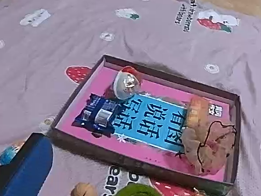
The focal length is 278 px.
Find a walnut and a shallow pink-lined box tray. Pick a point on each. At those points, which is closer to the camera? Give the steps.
Walnut: at (83, 192), depth ≈ 33.5 cm
Shallow pink-lined box tray: at (233, 103), depth ≈ 57.1 cm
Comparison: 33.5 < 57.1
Answer: walnut
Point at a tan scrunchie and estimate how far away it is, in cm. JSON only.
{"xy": [209, 144], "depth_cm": 43.0}
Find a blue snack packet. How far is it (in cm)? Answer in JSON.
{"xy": [98, 115], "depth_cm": 45.8}
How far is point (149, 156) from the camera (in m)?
0.437
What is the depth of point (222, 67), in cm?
67.8
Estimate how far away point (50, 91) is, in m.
0.510
